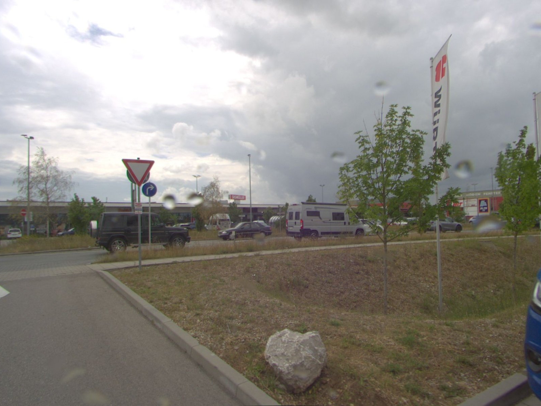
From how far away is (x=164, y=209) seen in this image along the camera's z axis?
7620cm

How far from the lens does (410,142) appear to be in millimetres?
7875

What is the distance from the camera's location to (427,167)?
7979 millimetres

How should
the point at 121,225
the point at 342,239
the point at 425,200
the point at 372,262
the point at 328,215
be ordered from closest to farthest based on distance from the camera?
1. the point at 425,200
2. the point at 372,262
3. the point at 121,225
4. the point at 342,239
5. the point at 328,215

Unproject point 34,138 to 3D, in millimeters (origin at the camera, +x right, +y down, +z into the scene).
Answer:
(-24294, -6401, 35453)

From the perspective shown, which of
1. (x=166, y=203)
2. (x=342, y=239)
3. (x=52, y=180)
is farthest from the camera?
(x=166, y=203)

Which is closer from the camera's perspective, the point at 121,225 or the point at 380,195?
the point at 380,195

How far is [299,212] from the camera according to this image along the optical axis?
2142cm

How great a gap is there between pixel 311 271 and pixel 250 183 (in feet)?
118

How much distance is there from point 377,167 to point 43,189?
103 ft

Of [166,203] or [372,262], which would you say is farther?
[166,203]

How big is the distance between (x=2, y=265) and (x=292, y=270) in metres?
10.7

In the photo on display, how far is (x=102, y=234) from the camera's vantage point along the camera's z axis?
15.9m

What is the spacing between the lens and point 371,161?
7841 mm

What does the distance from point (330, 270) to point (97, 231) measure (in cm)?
1119

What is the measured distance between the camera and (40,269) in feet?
34.7

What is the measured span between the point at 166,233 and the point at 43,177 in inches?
739

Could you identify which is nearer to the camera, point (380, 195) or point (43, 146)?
point (380, 195)

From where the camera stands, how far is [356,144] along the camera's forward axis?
804 centimetres

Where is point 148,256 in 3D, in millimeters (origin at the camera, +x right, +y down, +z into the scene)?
(-4577, 1949, 12719)

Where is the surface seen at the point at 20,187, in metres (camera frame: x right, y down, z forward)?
(-21.44, -1.28, 29.51)

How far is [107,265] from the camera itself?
1058 cm

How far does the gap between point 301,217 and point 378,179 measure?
13381 millimetres
